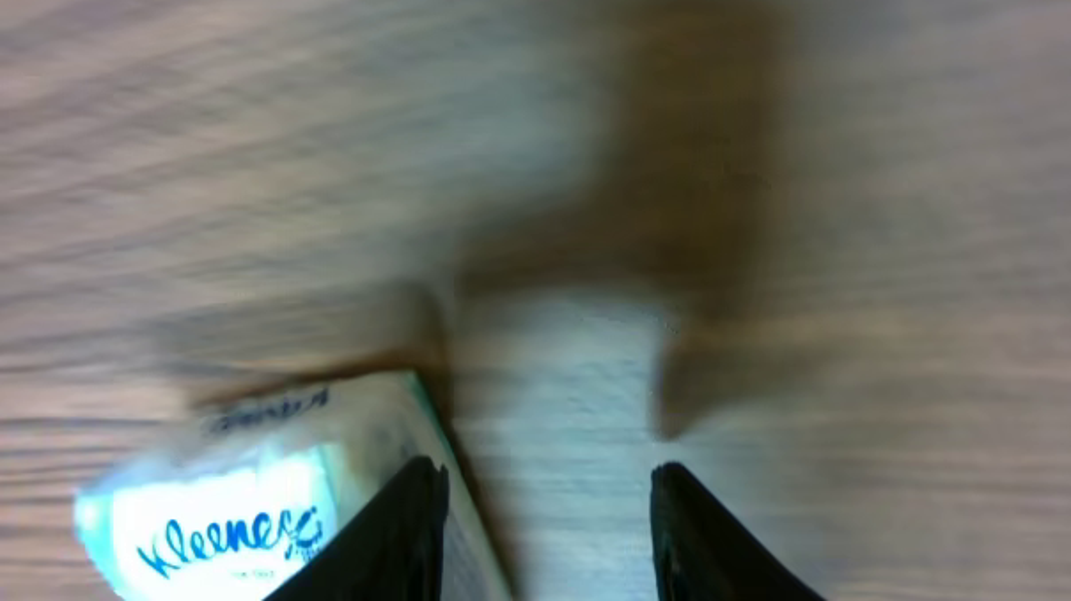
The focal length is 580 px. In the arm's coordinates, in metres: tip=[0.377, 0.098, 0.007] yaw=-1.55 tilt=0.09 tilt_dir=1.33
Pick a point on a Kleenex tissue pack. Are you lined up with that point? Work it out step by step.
Kleenex tissue pack: pixel (206, 518)
Spot straight below the gripper: (568, 432)
Gap right in the image ≈ -0.058 m
Gap up in the image ≈ -0.006 m
Image right, in the arm's axes = (cos(yaw), sin(yaw)) = (cos(-1.55), sin(-1.55)) = (0.021, -1.000)
Image up, in the arm's axes = (-sin(yaw), cos(yaw)) = (1.000, 0.021)
Move = gap right × image right + gap up × image up = -0.058 × (0.021, -1.000) + (-0.006) × (1.000, 0.021) = (-0.007, 0.058) m
New position = tip + move = (0.377, 0.098) + (-0.007, 0.058) = (0.370, 0.156) m
Length of the move = √((-0.007)² + 0.058²) = 0.058 m
Lined up (within 0.02 m)? 0.058 ≥ 0.02, so no
